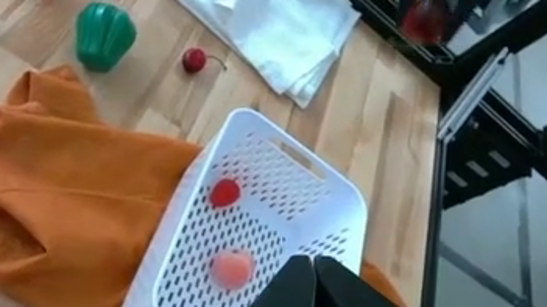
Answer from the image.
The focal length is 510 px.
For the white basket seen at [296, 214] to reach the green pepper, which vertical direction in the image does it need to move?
up

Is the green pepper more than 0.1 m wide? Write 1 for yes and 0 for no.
0

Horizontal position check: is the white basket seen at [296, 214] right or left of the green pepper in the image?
right

